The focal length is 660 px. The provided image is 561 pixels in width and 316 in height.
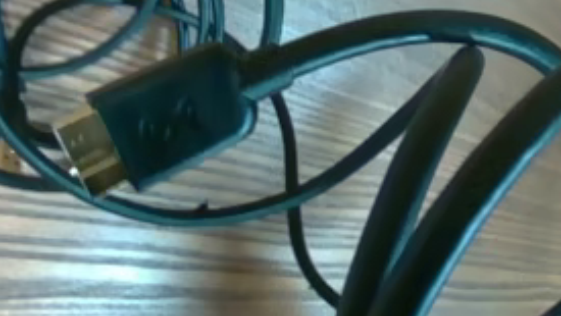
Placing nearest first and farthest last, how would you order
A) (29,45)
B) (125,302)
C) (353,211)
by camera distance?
(29,45) < (125,302) < (353,211)

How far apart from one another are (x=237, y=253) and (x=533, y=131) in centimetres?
33.2

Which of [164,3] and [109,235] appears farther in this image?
[109,235]

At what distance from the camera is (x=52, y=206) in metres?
0.330

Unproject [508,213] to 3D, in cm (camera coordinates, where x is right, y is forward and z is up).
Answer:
(19.8, 55.8, -4.8)

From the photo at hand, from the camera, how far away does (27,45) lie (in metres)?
0.295

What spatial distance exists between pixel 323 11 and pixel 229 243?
146mm

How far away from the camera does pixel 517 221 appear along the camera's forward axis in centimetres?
57.0

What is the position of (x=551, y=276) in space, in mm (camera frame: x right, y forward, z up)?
(278, 650, -121)

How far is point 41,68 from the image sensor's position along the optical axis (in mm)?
296

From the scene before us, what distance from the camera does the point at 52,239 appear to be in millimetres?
336

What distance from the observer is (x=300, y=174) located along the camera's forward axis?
1.343 ft

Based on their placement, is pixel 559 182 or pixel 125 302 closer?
pixel 125 302

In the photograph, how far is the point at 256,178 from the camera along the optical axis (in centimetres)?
39.1

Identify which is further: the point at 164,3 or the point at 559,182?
the point at 559,182

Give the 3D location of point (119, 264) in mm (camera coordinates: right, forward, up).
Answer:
(-87, 364, -58)

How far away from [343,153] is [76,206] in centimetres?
16.7

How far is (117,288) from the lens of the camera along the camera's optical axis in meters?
0.369

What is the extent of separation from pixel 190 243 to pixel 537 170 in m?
0.325

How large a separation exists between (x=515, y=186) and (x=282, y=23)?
0.301m

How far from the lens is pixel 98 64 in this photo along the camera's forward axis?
0.315 m

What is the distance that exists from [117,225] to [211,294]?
86mm

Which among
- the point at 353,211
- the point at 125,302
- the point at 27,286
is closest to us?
the point at 27,286
